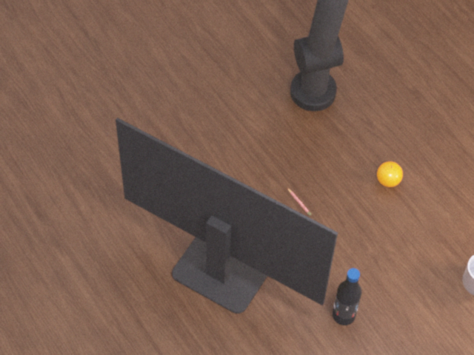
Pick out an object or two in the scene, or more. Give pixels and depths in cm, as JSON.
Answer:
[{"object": "bottle", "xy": [347, 299], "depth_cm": 286.5}]

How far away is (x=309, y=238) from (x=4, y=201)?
94.2 cm

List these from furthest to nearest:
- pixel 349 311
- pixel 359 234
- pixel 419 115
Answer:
pixel 419 115 → pixel 359 234 → pixel 349 311

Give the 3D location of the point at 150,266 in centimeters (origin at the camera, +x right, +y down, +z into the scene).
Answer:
(-22.5, 23.3, 306.3)

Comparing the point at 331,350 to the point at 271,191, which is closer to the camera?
the point at 331,350

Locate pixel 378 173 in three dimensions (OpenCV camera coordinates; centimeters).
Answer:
(38.3, -1.1, 318.2)

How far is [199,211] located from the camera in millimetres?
2847

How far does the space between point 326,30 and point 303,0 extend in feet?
1.806

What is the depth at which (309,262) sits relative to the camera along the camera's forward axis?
2.739 meters

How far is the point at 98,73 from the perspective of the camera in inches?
133.37

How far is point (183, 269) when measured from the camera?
3050 mm

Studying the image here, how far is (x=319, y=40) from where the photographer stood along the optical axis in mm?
3074

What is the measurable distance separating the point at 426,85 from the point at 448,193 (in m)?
0.365

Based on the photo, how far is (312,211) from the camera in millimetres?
3162

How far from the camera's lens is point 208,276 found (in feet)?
9.977

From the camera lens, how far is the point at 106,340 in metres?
2.951

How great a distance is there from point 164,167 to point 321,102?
2.299ft
